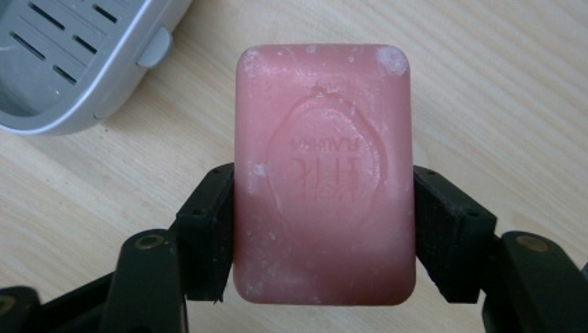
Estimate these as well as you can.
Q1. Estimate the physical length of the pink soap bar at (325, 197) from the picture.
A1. 72 millimetres.

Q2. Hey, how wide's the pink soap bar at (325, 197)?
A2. 50 millimetres.

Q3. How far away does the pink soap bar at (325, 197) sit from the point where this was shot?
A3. 83 millimetres.

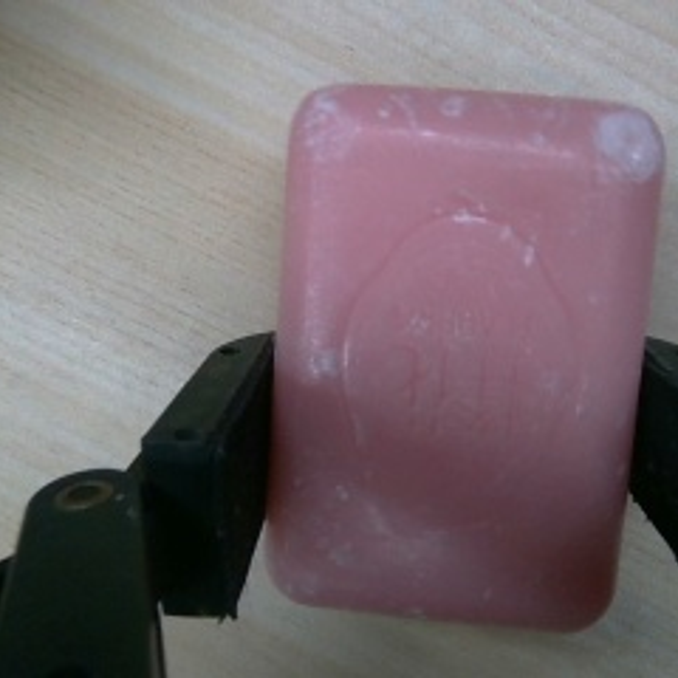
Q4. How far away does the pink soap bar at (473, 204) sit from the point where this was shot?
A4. 76 millimetres.

